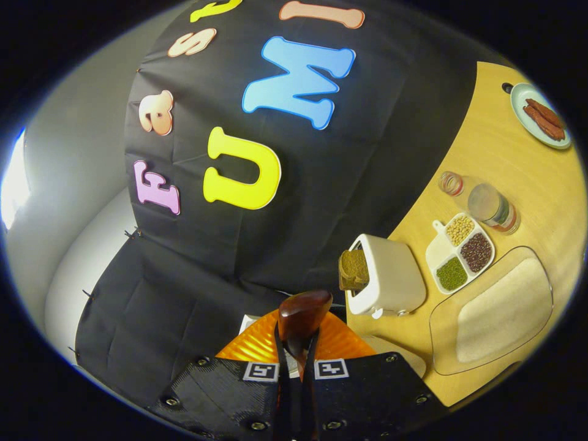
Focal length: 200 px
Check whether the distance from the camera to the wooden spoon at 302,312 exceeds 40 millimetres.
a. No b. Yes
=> b
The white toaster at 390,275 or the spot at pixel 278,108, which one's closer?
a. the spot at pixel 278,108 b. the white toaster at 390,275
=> b
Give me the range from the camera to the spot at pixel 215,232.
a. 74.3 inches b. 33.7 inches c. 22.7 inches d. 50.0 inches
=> b
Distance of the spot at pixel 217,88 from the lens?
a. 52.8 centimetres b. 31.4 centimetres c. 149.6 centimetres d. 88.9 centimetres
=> a
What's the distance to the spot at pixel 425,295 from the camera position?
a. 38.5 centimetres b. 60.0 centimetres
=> a
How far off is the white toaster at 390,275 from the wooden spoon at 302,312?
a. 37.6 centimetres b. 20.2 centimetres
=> a
